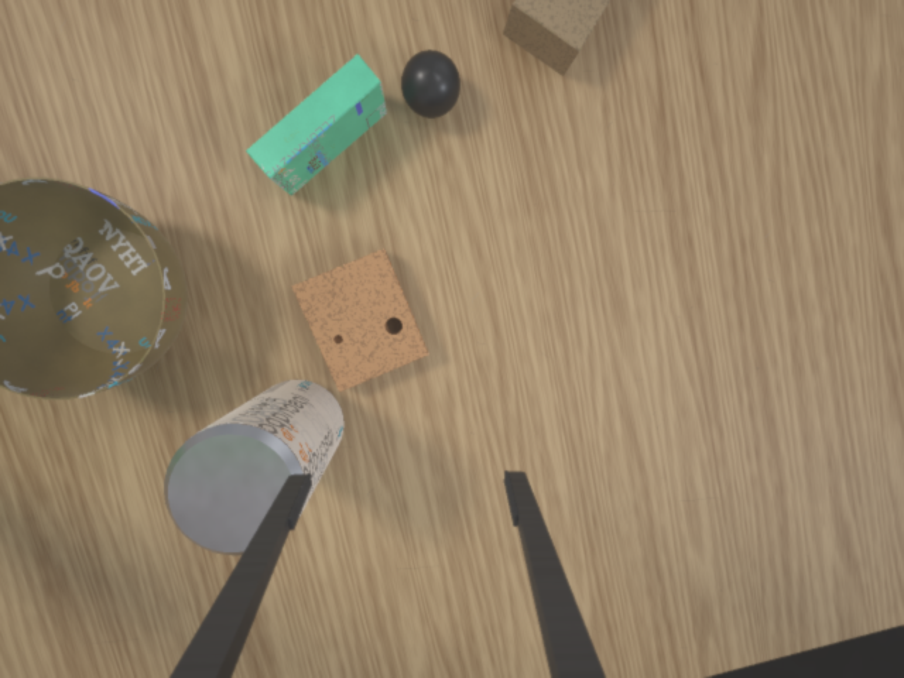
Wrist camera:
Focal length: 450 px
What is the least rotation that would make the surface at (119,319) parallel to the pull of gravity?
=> 90°.
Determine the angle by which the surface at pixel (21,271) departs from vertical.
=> 32°.
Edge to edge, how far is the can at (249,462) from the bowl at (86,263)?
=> 57 millimeters.
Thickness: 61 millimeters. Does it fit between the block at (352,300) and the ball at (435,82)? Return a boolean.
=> True
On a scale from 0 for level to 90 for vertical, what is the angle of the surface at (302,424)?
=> 90°.
